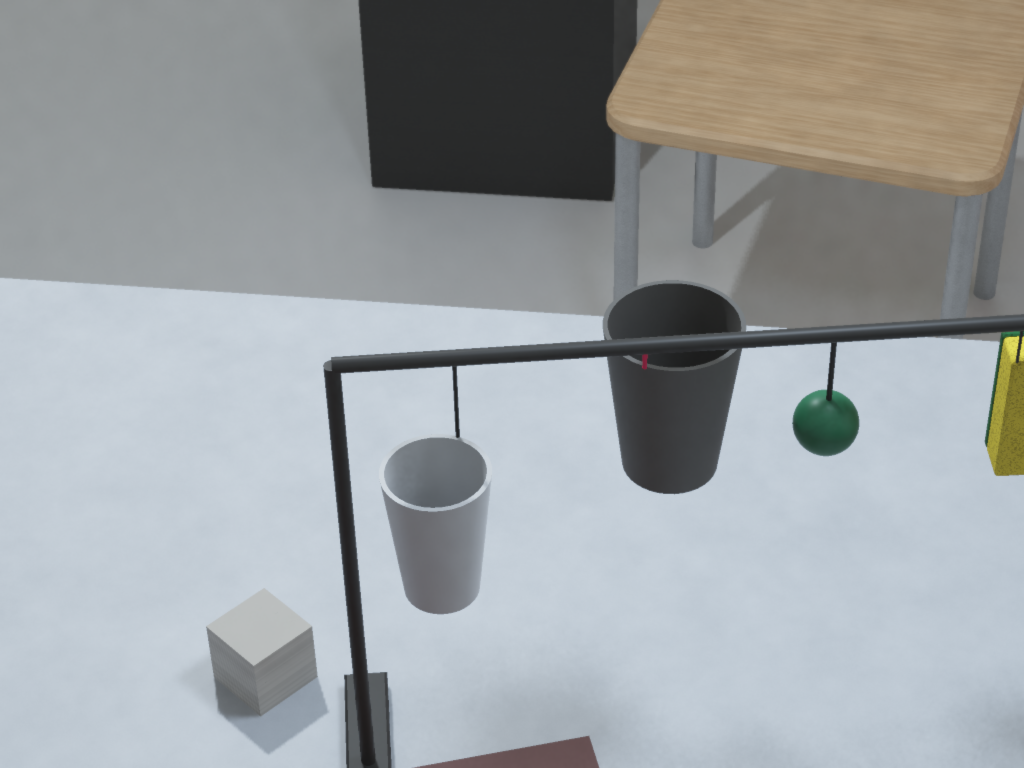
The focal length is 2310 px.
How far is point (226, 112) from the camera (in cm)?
337.7
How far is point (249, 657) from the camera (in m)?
1.569
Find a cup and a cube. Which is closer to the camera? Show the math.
Cup: pixel (442, 533), depth ≈ 133.0 cm
Cube: pixel (262, 651), depth ≈ 157.3 cm
Compare the depths: 133.0 < 157.3
Closer: cup
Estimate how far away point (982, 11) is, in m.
2.685
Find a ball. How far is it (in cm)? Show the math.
Position in the image: (825, 423)
Edge pixels: (802, 399), (849, 446)
Size in pixels = √((849 − 802)² + (446 − 399)²) = 66 px
Real size ≈ 3.9 cm
Depth = focal length × real size / size in pixels = 2310 × 3.9 / 66 = 136.5 cm
